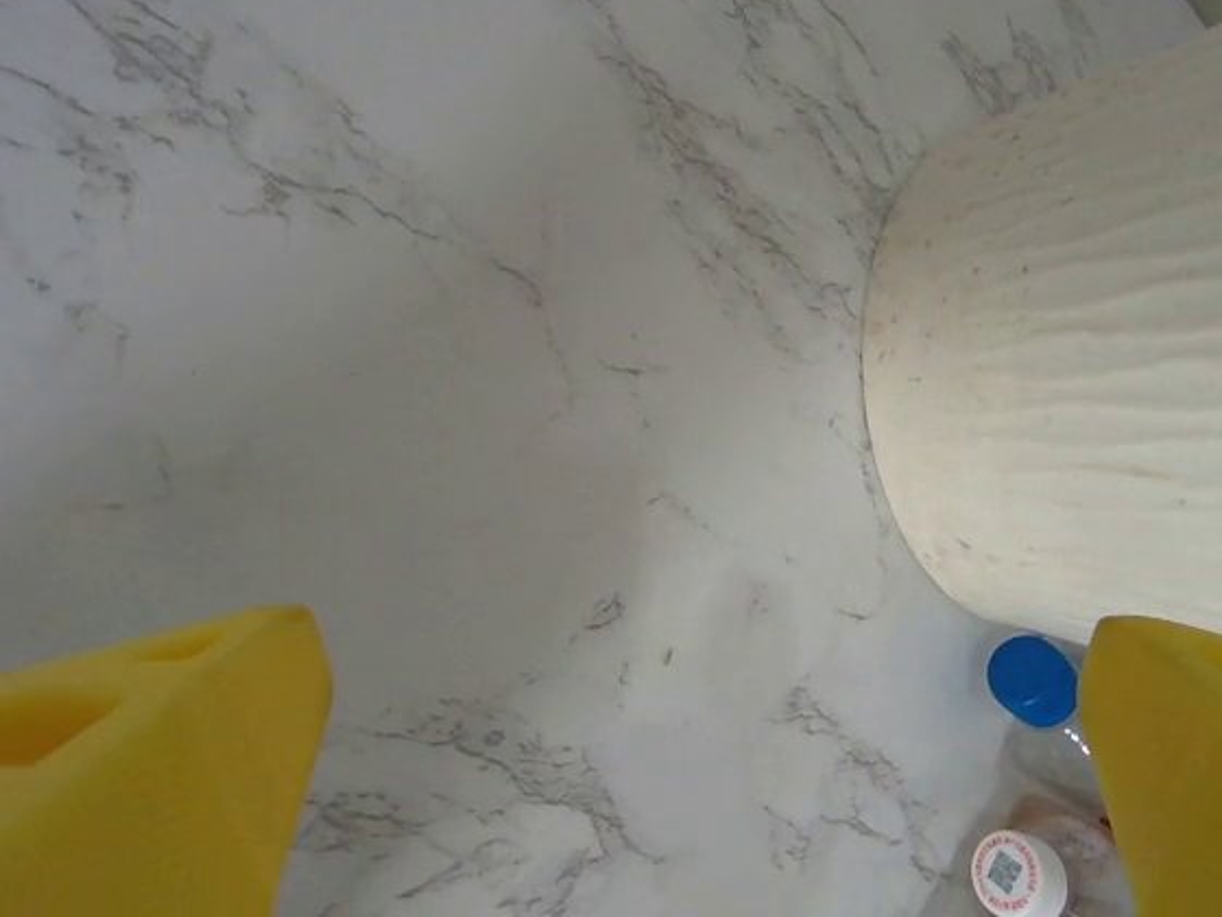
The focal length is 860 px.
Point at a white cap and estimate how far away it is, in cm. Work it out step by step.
Pixel: (1015, 872)
Endpoints: (972, 873), (1065, 873)
Span in the image = 1065 - 972 = 93 px
Real span ≈ 3.4 cm
Distance from the camera = focal length × real span / span in the image = 860 × 3.4 / 93 = 31.4 cm
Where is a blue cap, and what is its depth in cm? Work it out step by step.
Pixel: (1031, 675)
Endpoints: (1008, 708), (1063, 653)
Span in the image = √((1063 - 1008)² + (708 - 653)²) = 78 px
Real span ≈ 3.0 cm
Distance from the camera = focal length × real span / span in the image = 860 × 3.0 / 78 = 33.1 cm
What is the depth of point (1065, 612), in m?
0.288
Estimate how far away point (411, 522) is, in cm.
21.4
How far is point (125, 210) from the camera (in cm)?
18.0
